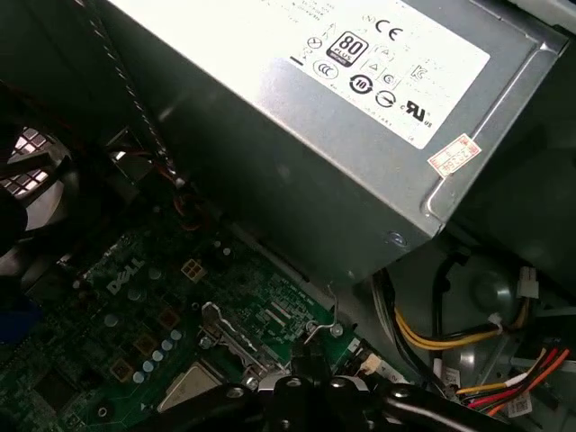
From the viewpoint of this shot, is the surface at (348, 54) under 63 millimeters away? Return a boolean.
false
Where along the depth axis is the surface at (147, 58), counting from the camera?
123 millimeters
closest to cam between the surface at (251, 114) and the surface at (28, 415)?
the surface at (251, 114)
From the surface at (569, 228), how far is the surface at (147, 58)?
217 millimeters
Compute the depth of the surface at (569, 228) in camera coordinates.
186 millimeters
